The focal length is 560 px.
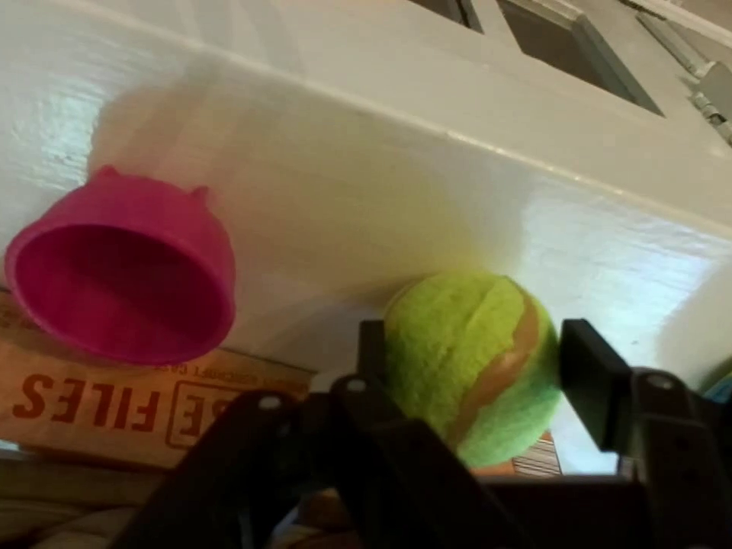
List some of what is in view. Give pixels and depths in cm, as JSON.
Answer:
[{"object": "cardboard box", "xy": [81, 396], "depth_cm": 18.6}, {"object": "magenta cup", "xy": [120, 268], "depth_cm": 18.1}, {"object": "tennis ball", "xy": [455, 351], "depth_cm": 15.7}]

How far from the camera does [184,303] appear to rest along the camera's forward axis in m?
0.179

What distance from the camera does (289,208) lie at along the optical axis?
176mm

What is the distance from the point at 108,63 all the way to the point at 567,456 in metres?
0.264

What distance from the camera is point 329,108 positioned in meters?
0.152

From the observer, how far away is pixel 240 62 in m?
0.144

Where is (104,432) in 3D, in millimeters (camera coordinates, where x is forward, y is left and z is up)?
(181, 84, -51)

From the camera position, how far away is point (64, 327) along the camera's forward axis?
0.539 ft

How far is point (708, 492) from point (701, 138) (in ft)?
1.076

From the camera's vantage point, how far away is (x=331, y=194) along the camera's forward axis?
0.172 m

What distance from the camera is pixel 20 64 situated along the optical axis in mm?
143

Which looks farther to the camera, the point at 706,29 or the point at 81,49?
the point at 706,29

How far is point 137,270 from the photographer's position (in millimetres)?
184

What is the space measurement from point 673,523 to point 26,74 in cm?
16.9

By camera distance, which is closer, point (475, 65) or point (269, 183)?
point (269, 183)

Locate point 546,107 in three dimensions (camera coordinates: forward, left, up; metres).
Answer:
(0.193, -0.062, 0.058)

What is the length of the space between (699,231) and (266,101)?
14.4 centimetres

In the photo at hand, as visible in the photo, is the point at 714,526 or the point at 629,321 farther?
the point at 629,321
